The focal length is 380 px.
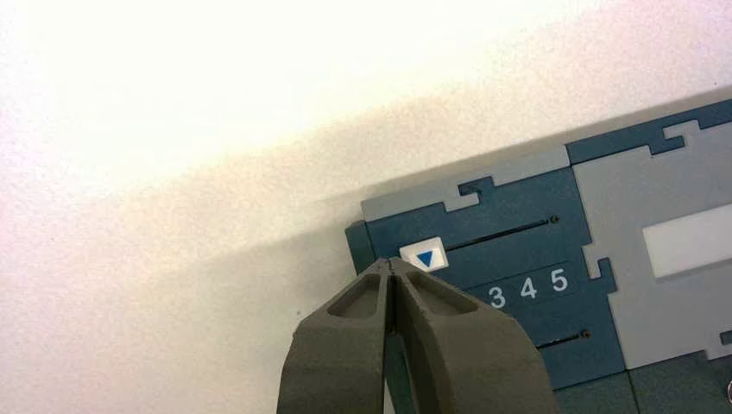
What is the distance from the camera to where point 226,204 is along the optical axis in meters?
0.261

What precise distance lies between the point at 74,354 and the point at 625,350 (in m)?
0.342

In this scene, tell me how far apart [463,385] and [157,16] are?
0.305m

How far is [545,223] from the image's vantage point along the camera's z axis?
0.172 metres

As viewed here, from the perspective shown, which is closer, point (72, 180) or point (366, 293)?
point (366, 293)

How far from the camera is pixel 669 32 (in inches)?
10.11

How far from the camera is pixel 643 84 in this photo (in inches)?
10.12

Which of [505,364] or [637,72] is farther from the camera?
[637,72]

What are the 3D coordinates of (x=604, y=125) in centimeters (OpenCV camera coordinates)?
(16.6, -5.9, 25.8)

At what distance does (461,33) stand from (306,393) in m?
0.258

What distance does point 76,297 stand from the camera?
0.863 ft

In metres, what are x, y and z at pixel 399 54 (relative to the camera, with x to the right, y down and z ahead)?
(0.024, -0.108, 0.259)

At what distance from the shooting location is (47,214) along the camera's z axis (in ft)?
0.863

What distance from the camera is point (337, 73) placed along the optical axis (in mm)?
260

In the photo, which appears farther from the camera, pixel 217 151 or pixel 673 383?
pixel 217 151

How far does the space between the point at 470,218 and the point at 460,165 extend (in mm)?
95

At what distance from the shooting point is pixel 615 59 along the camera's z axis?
257mm
